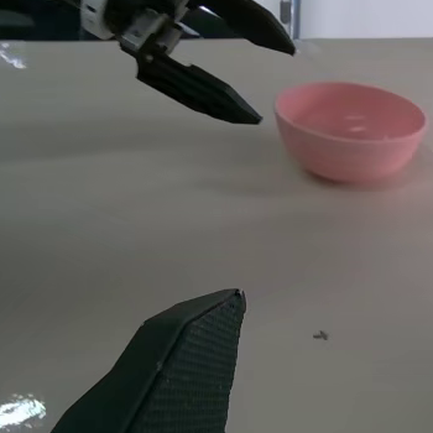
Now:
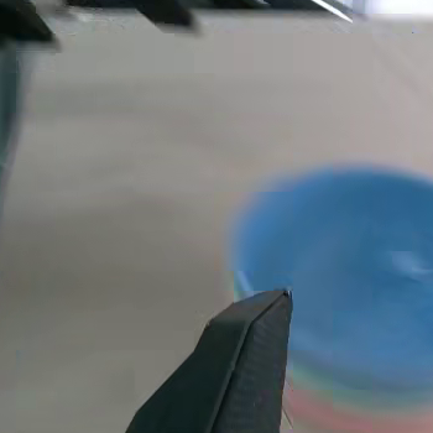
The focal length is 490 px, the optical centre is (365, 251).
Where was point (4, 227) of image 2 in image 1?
out of view
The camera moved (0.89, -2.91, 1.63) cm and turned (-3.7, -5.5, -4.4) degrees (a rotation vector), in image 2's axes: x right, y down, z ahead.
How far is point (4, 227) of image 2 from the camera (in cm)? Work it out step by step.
Same point in image 1: out of view, so can't triangulate
Depth by eye ≈ 29.8 cm
